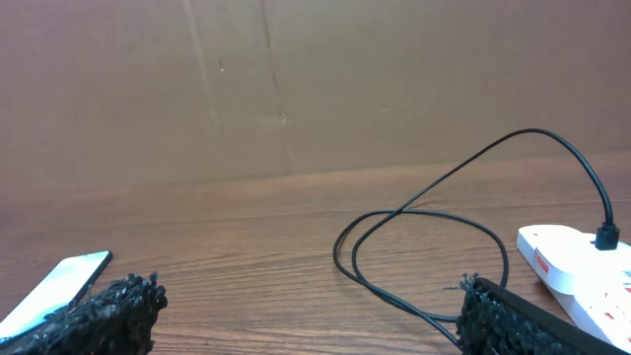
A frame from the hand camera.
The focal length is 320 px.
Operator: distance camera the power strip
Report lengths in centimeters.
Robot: 25.7 centimetres.
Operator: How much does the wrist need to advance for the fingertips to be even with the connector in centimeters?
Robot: 14.8 centimetres.
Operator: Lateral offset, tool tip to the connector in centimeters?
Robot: 24.2 centimetres right.
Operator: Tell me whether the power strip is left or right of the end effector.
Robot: Right.
